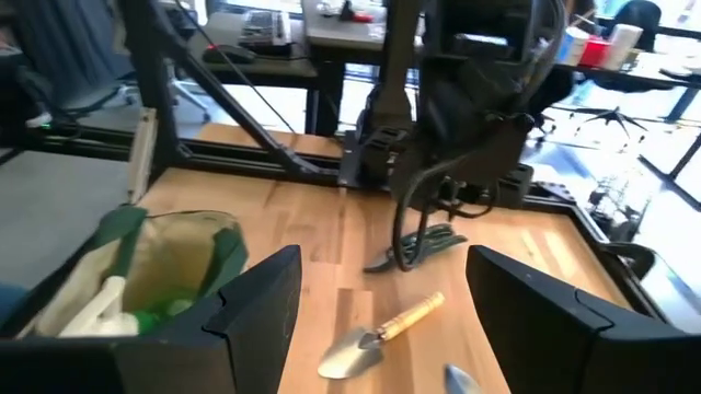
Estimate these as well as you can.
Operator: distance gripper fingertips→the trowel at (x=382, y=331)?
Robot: approximately 0.316 m
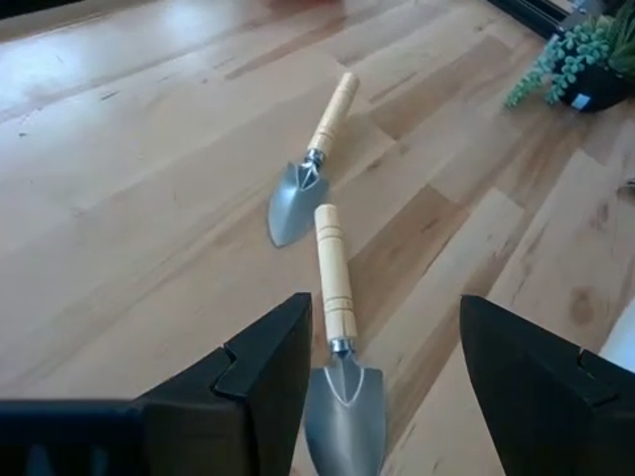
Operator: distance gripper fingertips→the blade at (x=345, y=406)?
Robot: approximately 0.135 m
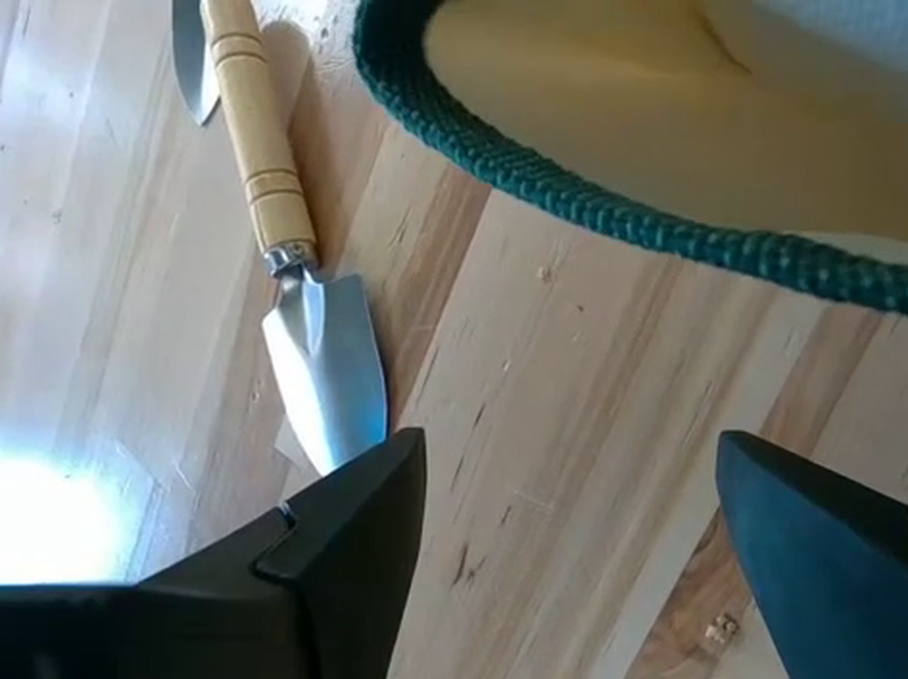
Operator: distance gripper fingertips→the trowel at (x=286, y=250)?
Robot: approximately 0.125 m
